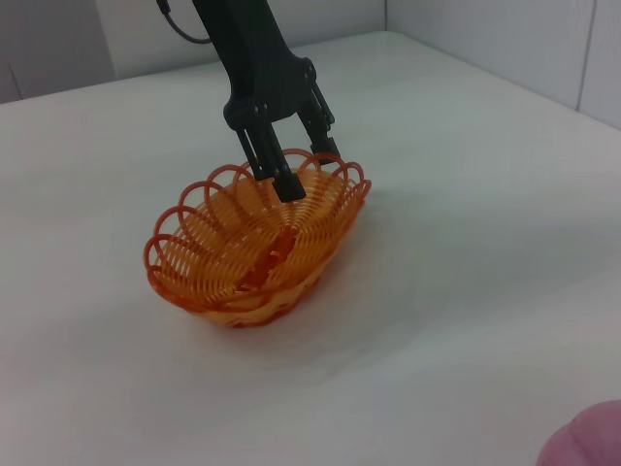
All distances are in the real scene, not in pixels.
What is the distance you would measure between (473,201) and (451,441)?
0.22 metres

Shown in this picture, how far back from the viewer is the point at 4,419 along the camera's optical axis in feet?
0.97

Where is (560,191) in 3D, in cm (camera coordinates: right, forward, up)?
(18.0, 43.9, 3.2)

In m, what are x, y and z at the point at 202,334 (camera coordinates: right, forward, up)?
(-0.066, 0.339, -0.058)

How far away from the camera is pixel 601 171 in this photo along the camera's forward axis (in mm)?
460

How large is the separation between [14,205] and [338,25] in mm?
525

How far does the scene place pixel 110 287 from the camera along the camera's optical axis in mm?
385

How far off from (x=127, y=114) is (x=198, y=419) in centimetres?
45.9

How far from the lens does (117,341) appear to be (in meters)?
0.34

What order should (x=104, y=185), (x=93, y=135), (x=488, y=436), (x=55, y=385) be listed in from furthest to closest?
(x=93, y=135) → (x=104, y=185) → (x=55, y=385) → (x=488, y=436)

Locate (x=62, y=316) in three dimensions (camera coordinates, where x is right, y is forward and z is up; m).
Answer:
(-0.156, 0.363, -0.051)

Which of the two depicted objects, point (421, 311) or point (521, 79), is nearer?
point (421, 311)

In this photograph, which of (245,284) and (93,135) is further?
(93,135)

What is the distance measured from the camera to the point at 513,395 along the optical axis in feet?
0.93

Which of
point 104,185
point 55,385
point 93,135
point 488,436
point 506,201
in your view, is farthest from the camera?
point 93,135

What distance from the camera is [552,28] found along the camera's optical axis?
565 millimetres

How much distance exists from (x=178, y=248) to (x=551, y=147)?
326mm

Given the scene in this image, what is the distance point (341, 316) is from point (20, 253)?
247mm

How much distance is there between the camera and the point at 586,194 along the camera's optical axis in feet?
1.42

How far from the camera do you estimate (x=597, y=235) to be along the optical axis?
0.39 m

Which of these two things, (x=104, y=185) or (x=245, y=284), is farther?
(x=104, y=185)

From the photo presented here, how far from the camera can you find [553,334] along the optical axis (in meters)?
0.32

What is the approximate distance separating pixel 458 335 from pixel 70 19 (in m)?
0.74
